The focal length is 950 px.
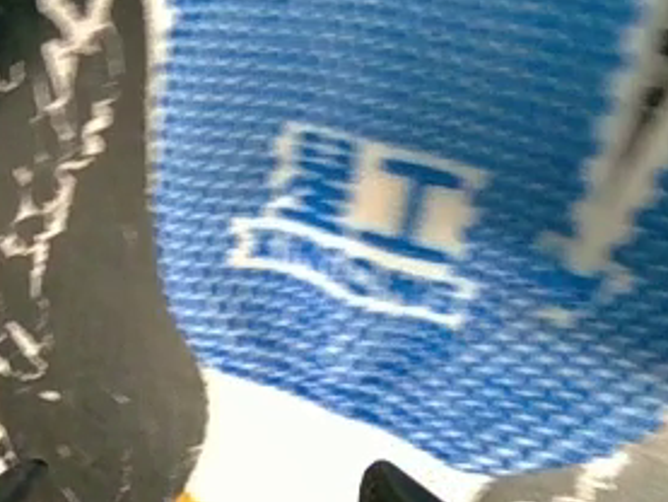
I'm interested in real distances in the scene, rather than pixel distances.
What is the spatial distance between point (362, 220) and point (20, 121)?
102 millimetres

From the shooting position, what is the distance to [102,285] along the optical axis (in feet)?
0.783

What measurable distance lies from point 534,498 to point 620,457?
0.020 m

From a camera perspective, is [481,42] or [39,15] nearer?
[481,42]

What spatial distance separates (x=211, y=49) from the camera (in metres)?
0.199

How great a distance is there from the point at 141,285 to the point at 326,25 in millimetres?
82

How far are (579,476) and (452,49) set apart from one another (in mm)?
86

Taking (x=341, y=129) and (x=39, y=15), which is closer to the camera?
(x=341, y=129)

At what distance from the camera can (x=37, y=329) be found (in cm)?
25.4

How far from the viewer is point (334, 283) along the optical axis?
19.5cm

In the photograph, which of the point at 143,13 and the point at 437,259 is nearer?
the point at 437,259

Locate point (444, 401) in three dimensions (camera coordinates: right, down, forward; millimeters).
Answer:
(22, 30, 188)

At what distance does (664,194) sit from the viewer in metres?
0.166

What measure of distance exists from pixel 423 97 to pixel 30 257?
123mm

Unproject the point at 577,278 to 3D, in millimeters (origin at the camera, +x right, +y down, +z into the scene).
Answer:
(43, 5, 174)

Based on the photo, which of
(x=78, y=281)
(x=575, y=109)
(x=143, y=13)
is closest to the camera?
(x=575, y=109)

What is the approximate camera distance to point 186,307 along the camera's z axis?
0.690 ft

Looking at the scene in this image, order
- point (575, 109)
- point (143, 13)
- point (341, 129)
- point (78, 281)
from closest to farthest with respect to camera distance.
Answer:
point (575, 109), point (341, 129), point (143, 13), point (78, 281)

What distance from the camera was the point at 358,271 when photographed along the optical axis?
0.630 ft

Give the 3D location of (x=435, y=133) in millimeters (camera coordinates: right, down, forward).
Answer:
(18, -21, 181)

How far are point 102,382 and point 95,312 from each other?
0.065ft

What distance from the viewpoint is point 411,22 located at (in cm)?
17.8

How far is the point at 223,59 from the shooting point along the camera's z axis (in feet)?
0.650
